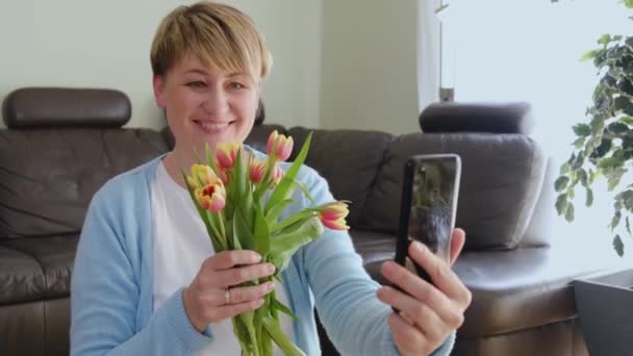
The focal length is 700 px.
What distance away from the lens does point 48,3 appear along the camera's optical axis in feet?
11.4

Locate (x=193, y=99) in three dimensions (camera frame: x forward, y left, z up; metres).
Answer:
(1.02, 0.18, 0.12)

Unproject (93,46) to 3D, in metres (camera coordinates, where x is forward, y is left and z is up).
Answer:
(3.64, 1.17, 0.69)

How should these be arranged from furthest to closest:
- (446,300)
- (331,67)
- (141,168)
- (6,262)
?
(331,67) > (6,262) > (141,168) > (446,300)

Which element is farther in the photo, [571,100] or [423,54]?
[423,54]

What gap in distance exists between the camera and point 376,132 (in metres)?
3.34

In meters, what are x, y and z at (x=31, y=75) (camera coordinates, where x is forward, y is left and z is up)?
(3.46, 1.41, 0.51)

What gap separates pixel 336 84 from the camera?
14.2 ft

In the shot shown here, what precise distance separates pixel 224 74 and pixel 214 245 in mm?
323

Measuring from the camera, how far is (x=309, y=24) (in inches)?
174

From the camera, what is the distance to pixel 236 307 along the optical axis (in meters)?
0.76

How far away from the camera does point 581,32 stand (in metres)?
2.80

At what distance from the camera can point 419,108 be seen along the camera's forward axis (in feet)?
12.1

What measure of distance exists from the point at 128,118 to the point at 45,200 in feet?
2.17

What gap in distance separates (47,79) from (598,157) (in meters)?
2.71

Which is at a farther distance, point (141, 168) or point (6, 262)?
point (6, 262)

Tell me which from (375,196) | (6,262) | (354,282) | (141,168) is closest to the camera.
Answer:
(354,282)

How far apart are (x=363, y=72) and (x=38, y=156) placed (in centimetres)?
189

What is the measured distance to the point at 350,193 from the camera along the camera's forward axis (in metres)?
3.23

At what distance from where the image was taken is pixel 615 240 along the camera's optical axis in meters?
1.93

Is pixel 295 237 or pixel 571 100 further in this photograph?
pixel 571 100

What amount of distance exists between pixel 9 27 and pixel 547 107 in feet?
8.30

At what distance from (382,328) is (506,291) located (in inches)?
53.0
